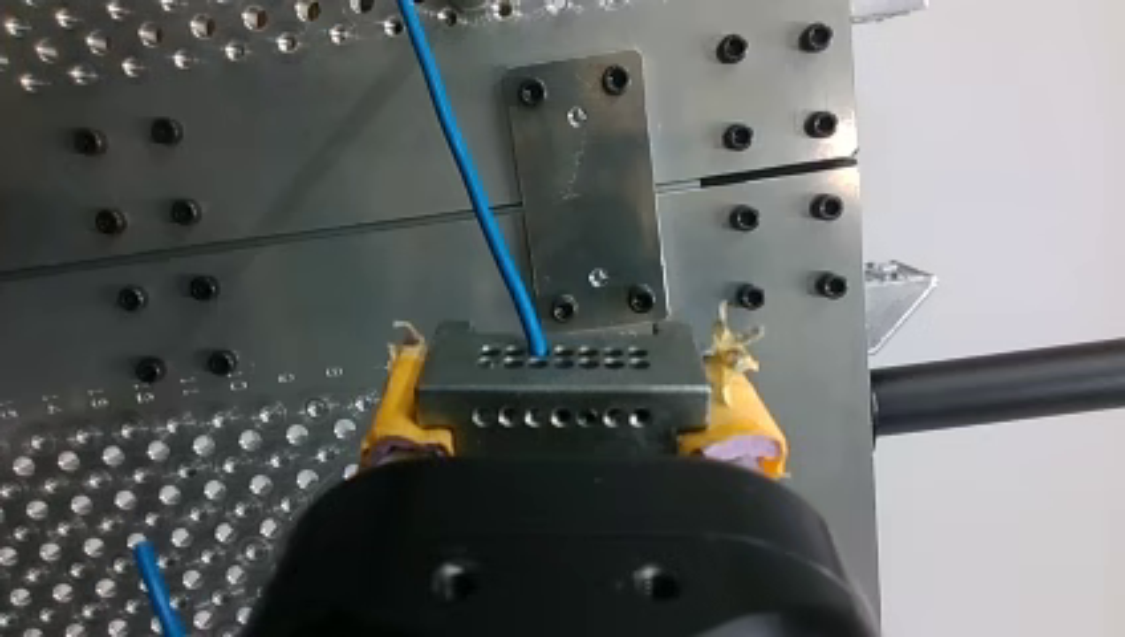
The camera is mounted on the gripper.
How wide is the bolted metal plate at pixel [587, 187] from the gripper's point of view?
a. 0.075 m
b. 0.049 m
b

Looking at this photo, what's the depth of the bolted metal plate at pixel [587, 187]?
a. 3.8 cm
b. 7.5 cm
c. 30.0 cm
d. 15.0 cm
c

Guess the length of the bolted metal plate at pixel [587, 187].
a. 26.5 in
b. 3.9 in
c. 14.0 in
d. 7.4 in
b

